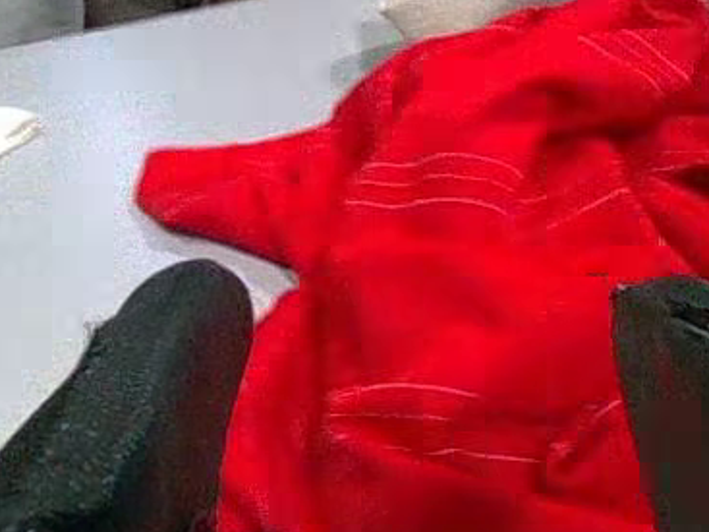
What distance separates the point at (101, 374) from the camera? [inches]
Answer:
2.9 in
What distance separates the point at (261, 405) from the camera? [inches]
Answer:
9.3 in
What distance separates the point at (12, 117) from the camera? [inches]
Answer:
17.9 in
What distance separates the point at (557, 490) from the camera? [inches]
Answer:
6.4 in
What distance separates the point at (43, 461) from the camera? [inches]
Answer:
2.5 in
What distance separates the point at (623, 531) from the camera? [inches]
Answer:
5.8 in
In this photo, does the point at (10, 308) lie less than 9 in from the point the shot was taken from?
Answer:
no
